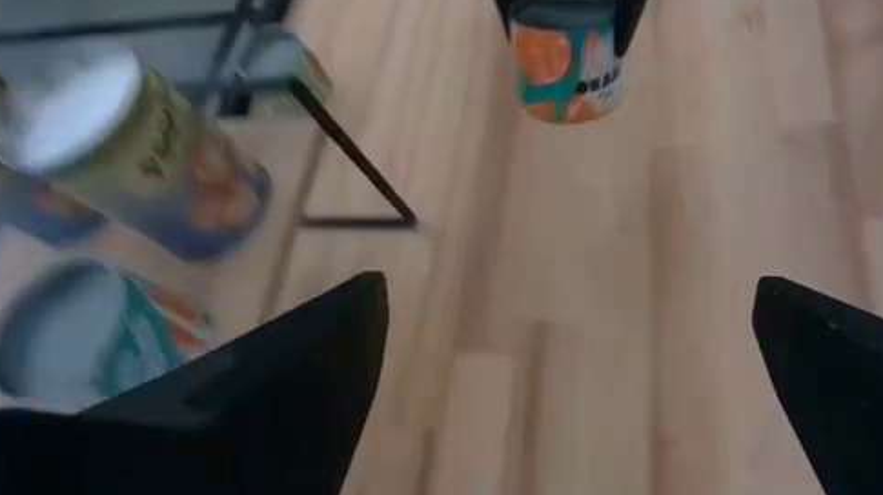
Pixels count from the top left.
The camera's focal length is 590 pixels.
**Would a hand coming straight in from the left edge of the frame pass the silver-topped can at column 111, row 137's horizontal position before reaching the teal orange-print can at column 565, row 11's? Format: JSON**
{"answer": "yes"}

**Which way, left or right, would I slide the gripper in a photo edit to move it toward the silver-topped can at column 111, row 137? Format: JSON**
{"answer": "left"}

